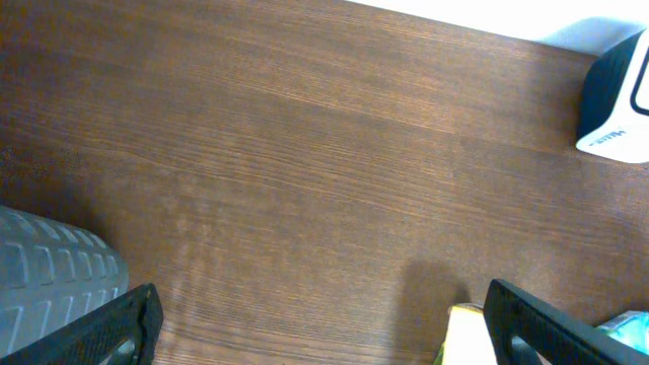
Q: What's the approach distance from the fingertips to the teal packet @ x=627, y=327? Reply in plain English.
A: Depth-wise, along the approach, the teal packet @ x=627, y=327 lies in front of the fingers by 0.167 m.
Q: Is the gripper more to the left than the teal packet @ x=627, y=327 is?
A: Yes
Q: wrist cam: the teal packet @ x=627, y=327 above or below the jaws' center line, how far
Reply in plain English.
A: Viewed through the wrist-mounted camera, the teal packet @ x=627, y=327 is displaced vertically from the gripper's boresight by 0.210 m down.
